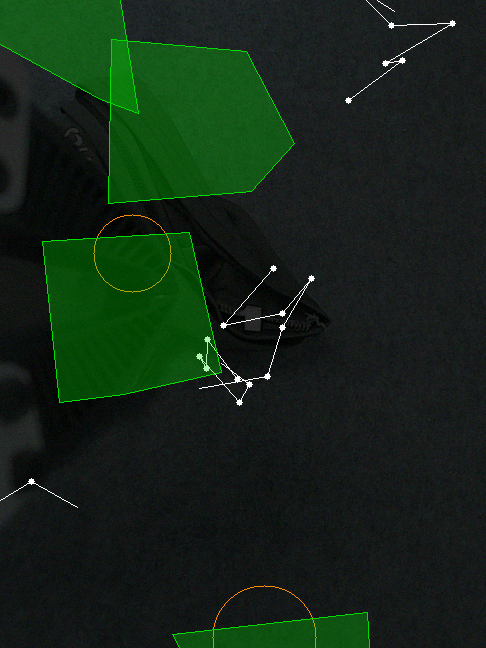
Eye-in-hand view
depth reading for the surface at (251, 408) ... 12.8 in
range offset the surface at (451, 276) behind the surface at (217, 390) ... 2.1 in
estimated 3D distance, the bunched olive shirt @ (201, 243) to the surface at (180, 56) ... 6.2 in
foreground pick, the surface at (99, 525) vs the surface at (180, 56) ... the surface at (99, 525)
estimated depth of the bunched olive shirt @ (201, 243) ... 12.2 in
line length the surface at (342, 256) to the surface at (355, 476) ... 6.5 in
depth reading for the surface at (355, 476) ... 13.2 in
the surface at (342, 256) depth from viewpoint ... 14.1 in
